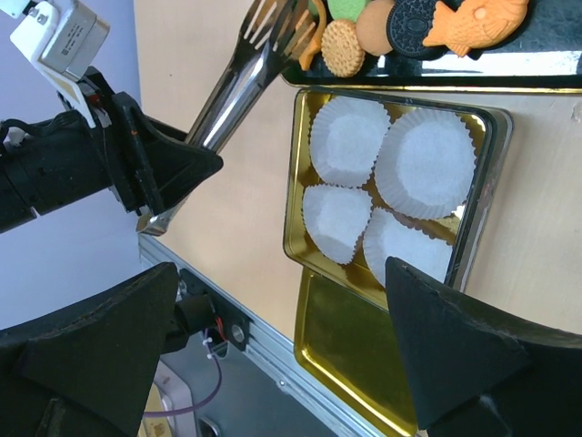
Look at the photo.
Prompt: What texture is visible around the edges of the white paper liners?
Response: The edges of the white paper liners are pleated with fine ridges.

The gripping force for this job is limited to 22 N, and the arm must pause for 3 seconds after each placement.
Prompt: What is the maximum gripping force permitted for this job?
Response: 22 N

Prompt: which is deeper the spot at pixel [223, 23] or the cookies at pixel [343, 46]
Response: Of the spot at pixel [223, 23] and the cookies at pixel [343, 46], the camera is farther from the spot at pixel [223, 23].

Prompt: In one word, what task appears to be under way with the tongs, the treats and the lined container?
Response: Packing

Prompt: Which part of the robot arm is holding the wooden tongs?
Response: The tongs are metal rather than wooden, and they are held by the black gripper at the end of the arm.

